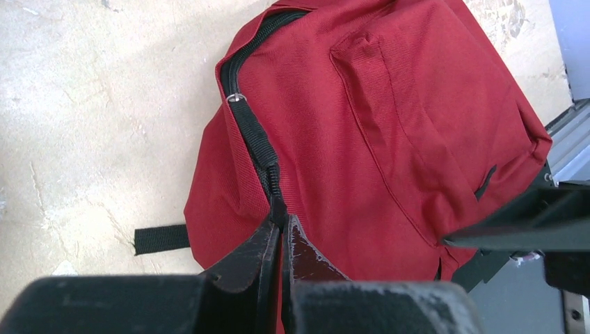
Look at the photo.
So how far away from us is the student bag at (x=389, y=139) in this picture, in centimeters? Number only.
26
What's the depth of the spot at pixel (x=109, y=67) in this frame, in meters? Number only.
0.26
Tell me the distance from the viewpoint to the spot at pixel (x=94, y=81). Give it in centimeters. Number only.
26
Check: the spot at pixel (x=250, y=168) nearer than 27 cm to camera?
yep
